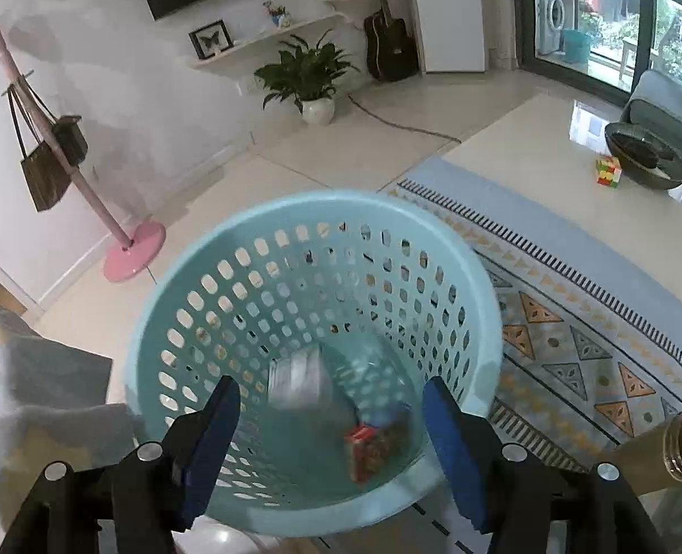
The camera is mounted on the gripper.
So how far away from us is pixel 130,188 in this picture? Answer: 1.480 metres
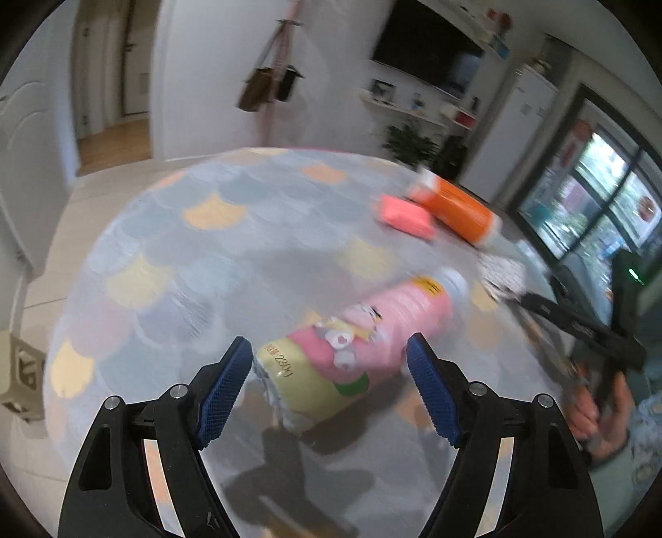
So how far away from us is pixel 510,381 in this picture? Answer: 0.188 metres
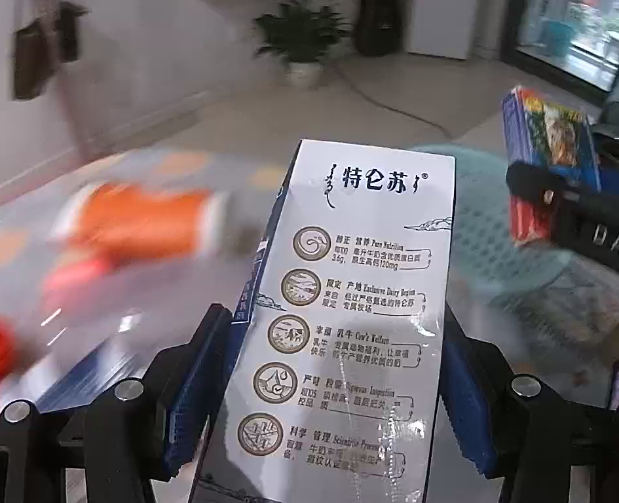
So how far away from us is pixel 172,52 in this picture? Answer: 1.649 metres
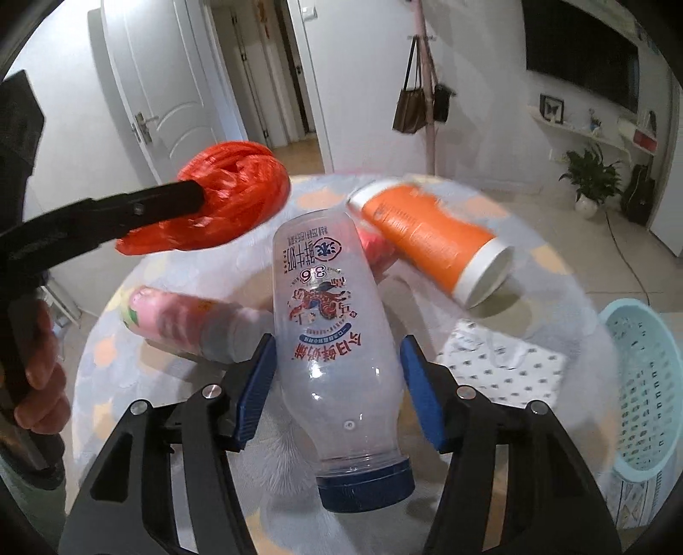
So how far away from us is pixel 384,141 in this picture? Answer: 1.508 metres
